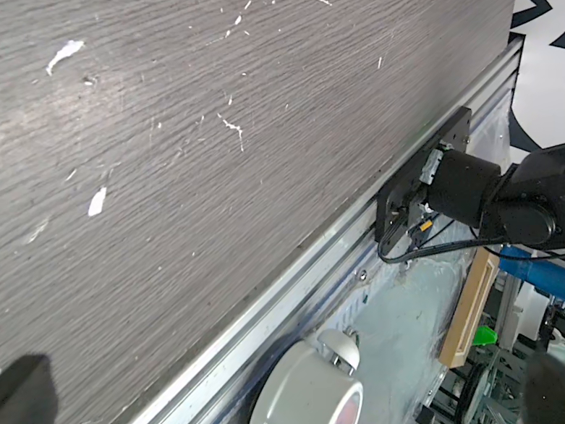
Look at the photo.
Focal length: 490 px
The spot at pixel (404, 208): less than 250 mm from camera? no
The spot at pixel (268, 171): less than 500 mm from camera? yes
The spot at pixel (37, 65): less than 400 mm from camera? yes
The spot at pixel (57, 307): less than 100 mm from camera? no
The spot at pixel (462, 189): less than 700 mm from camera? yes
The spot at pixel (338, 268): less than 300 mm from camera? no
